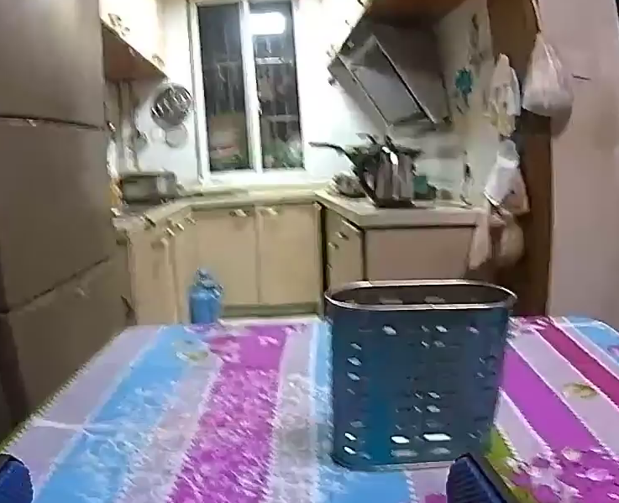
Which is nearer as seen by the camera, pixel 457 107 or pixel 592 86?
pixel 592 86

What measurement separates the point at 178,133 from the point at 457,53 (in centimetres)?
208.6

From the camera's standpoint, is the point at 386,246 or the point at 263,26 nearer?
the point at 386,246

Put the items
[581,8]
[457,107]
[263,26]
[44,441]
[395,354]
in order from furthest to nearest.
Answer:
[263,26], [457,107], [581,8], [44,441], [395,354]

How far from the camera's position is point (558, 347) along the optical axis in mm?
662

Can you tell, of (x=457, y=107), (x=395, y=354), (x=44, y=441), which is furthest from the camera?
(x=457, y=107)

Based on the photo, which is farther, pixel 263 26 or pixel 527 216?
pixel 263 26

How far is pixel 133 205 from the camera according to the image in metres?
2.916

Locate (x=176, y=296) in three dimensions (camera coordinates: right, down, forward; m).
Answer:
(-0.657, 0.218, 2.504)

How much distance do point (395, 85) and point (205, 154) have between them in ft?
5.270

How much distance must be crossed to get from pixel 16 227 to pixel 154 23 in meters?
2.668

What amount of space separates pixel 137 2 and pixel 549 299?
8.325ft

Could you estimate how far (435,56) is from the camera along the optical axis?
7.708 feet

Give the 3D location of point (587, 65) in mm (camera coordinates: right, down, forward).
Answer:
(944, -633, 1477)

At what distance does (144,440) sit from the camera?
0.449 metres

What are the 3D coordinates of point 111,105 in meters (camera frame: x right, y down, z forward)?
(-1.299, -1.013, 3.213)

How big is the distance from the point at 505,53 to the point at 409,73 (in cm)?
74.8

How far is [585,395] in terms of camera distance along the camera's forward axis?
1.681ft

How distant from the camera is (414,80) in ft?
7.677

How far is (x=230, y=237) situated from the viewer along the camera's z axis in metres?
3.226

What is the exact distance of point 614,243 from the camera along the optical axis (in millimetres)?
1582

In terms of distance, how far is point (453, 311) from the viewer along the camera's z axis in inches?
15.02

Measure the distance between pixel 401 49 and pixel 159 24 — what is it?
1797 mm
